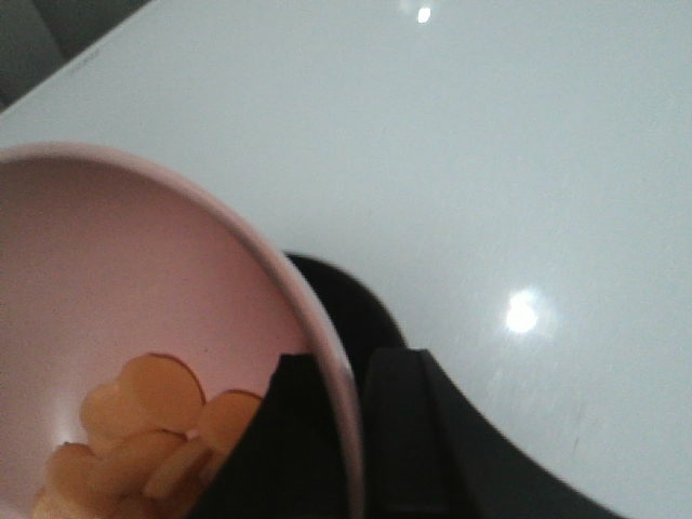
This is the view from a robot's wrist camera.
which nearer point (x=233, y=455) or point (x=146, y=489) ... Point (x=233, y=455)
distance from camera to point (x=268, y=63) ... 0.52 m
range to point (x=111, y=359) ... 0.15 m
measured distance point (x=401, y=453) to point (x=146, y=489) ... 0.09 m
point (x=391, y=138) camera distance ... 0.44 m
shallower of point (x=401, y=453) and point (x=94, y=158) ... Point (x=401, y=453)
